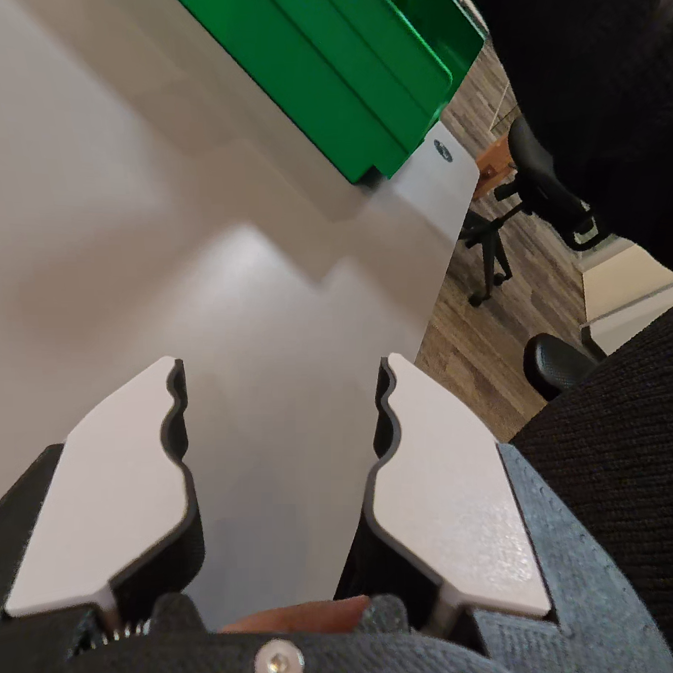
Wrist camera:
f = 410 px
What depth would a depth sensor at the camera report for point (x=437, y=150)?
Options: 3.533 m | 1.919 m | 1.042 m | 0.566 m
0.566 m
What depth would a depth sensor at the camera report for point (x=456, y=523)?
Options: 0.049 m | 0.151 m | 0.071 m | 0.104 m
0.071 m
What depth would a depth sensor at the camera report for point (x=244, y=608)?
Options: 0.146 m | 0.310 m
0.146 m
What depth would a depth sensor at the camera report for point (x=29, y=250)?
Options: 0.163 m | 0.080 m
0.163 m
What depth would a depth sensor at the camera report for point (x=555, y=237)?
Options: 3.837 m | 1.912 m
3.837 m
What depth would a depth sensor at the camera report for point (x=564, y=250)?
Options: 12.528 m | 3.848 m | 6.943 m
3.848 m
